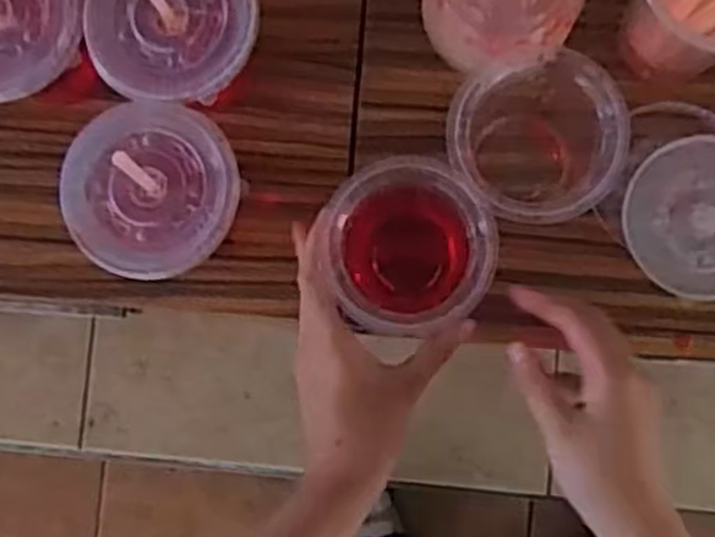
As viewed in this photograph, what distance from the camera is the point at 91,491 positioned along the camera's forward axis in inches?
49.28

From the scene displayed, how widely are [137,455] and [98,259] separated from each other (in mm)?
789

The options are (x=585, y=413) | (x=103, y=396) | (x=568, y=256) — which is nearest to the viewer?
(x=585, y=413)

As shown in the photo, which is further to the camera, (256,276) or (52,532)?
(52,532)

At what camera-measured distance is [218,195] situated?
0.457m

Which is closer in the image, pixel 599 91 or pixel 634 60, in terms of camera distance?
pixel 599 91

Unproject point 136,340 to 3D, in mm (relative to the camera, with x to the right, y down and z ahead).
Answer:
(-293, 95, 1170)

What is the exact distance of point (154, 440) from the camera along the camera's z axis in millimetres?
1193

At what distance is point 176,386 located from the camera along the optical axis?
1.188 metres

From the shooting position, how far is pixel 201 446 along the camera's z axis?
1195 mm

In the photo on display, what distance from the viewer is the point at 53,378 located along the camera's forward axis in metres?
1.179

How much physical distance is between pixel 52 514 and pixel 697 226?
41.58 inches

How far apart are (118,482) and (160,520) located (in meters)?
0.081

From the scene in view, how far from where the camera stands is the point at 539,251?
0.519 m

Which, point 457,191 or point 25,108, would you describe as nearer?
point 457,191

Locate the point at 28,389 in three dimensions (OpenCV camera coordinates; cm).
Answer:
(-44.3, 16.3, 118.8)

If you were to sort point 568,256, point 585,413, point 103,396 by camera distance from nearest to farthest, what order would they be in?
point 585,413
point 568,256
point 103,396

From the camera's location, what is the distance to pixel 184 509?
124.7 centimetres

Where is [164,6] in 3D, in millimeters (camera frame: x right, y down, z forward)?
(-101, -137, 465)

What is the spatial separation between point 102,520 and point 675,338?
3.158 ft

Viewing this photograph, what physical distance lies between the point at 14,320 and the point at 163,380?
21.5 centimetres

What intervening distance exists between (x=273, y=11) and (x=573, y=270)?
24.8 centimetres

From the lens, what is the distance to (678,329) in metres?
0.531
